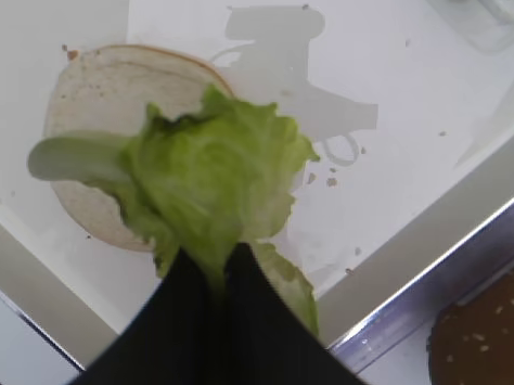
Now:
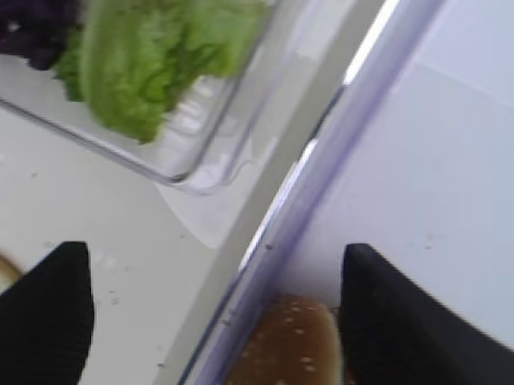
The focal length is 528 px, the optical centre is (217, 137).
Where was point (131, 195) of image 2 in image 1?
[407, 68]
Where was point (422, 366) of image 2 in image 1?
on the gripper
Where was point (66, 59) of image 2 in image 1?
out of view
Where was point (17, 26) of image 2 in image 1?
out of view
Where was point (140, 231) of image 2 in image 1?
[396, 112]
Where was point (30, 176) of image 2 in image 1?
[302, 6]
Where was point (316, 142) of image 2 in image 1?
out of view
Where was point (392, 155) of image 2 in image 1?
out of view
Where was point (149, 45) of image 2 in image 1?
out of view
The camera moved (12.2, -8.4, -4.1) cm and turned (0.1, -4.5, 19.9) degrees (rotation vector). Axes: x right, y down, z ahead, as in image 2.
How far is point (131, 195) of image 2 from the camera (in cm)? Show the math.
Same point in image 1: (407, 68)
Lens distortion: small
Without the rotation = (407, 68) rotated by (-0.1, 4.5, -19.9) degrees = (418, -3)
Shift in x = 418 - 131 = 287 px
Pixels from centre = 418 - 217 = 201 px
Depth = (focal length × move right - pixels from centre × move ahead) / shift = (528 × 12.2 - 201 × (-4.1)) / 287 = (6441.6 - (-824.1)) / 287 = 7265.7 / 287 = 25.3 cm
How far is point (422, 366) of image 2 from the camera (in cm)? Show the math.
Same point in image 1: it moves with the camera, so can't triangulate
Depth by eye ≈ 7.8 cm
